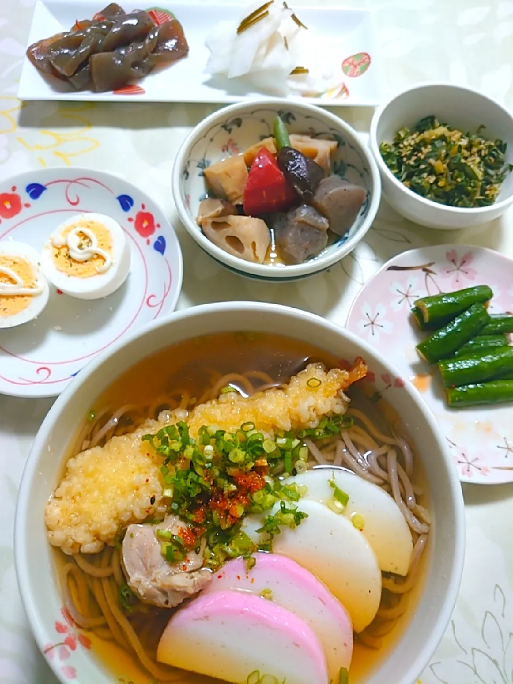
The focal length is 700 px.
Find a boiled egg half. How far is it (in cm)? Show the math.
Position in the image: (87, 256)
Edge pixels: (44, 273), (126, 240)
Size in pixels = √((126 − 44)² + (273 − 240)²) = 88 px
Actual size ≈ 4.7 cm
Distance = focal length × actual size ÷ size in pixels = 700 × 4.7 ÷ 88 = 37.4 cm
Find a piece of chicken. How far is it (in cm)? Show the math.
Position in the image: (158, 568)
Edge pixels: (126, 529), (190, 596)
Size in pixels = √((190 − 126)² + (596 − 529)²) = 93 px
Actual size ≈ 3.9 cm
Distance = focal length × actual size ÷ size in pixels = 700 × 3.9 ÷ 93 = 29.4 cm
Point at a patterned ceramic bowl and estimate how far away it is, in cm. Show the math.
Position in the image: (244, 136)
Edge pixels: (176, 158), (380, 193)
Size in pixels = √((380 − 176)² + (193 − 158)²) = 207 px
Actual size ≈ 11.5 cm
Distance = focal length × actual size ÷ size in pixels = 700 × 11.5 ÷ 207 = 38.9 cm
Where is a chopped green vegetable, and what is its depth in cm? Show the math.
Position in the image: (451, 303)
Edge pixels: (420, 312), (491, 291)
Size in pixels = √((491 − 420)² + (312 − 291)²) = 74 px
Actual size ≈ 3.9 cm
Distance = focal length × actual size ÷ size in pixels = 700 × 3.9 ÷ 74 = 36.9 cm
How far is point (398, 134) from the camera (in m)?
0.412
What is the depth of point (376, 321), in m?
0.374
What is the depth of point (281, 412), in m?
0.322
